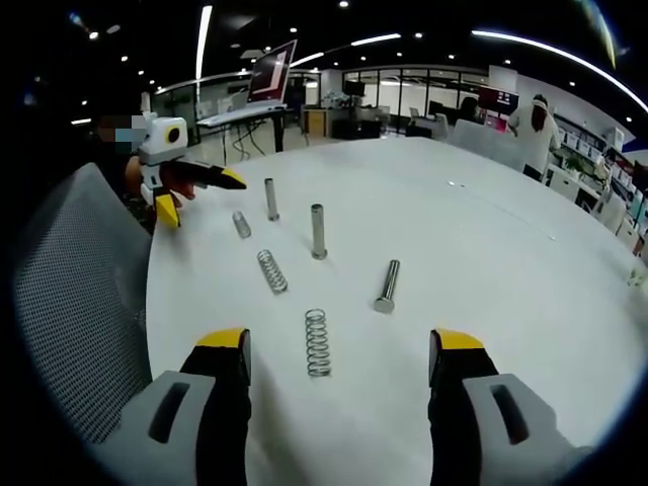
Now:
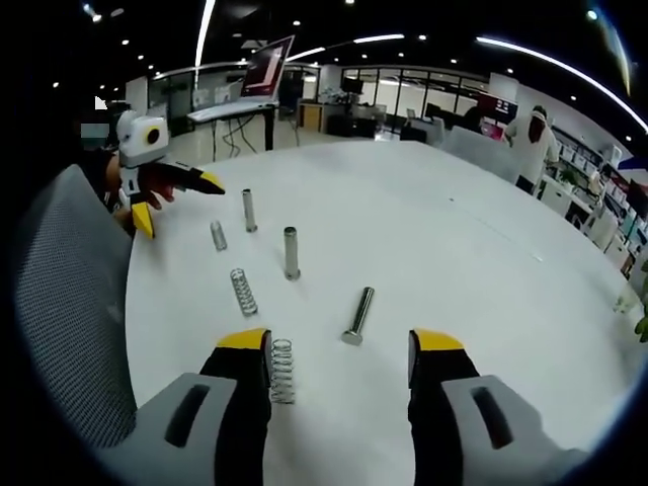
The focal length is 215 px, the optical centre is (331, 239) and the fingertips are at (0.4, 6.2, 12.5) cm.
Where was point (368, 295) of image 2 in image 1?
[395, 267]
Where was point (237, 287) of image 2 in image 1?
[264, 267]
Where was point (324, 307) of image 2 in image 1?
[353, 280]
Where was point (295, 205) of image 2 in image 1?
[313, 195]
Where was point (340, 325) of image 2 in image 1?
[371, 294]
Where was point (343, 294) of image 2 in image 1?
[370, 267]
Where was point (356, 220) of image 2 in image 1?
[374, 206]
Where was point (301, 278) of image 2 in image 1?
[328, 257]
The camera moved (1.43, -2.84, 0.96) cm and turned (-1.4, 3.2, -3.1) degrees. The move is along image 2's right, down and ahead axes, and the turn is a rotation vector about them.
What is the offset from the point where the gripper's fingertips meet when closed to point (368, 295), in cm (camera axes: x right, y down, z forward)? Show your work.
In image 1: (395, 267)
Lens distortion: small
Corrected for the turn = (395, 267) rotated by (1.4, -3.2, 3.1) degrees = (381, 264)
Disparity in y = 264 − 295 = -31 px
Pixels from centre = 264 − 239 = 25 px
Depth = (focal length × move down − pixels from centre × move ahead) ÷ disparity = (215 × (-2.84) − 25 × 0.96) ÷ (-31) = (-610.6 − 24) ÷ (-31) = -634.6 ÷ (-31) = 20.5 cm
Right of the camera ≈ 3.7 cm
Down from the camera ≈ 5.6 cm
From the fingertips = (right, down, depth) − fingertips = (3.7, 5.6, 20.5) − (0.4, 6.2, 12.5) = (3.3, -0.6, 8.0) cm
If I closed now, would that point be between the fingertips? no
